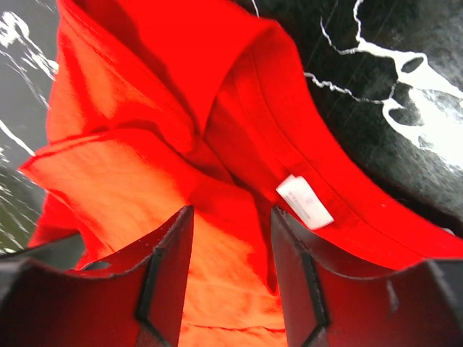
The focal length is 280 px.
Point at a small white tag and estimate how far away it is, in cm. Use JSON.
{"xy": [294, 189], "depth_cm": 13.5}
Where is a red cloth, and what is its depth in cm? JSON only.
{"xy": [181, 103], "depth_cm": 13.6}
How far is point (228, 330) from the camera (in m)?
0.239
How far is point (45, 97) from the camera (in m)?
0.192
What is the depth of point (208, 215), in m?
0.153
